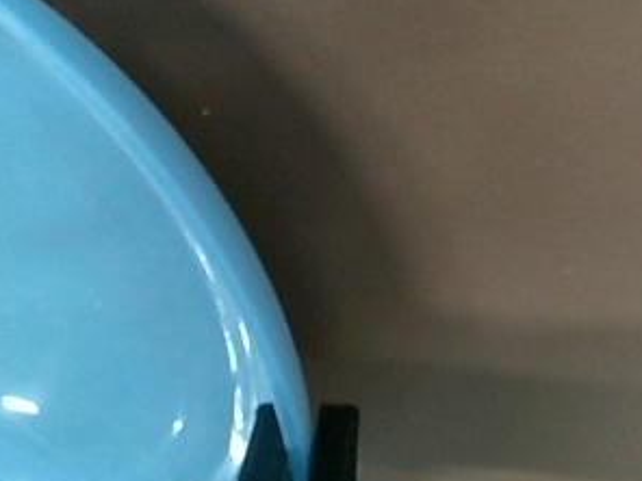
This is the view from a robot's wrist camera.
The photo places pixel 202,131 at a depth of 152 mm.
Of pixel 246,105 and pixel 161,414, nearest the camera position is pixel 246,105.
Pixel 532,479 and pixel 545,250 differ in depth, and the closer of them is pixel 545,250.
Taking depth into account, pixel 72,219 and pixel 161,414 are 50 mm apart.
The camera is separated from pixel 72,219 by 170 mm.
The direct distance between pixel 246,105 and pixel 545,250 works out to 57 mm.
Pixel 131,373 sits 188 mm from the camera.
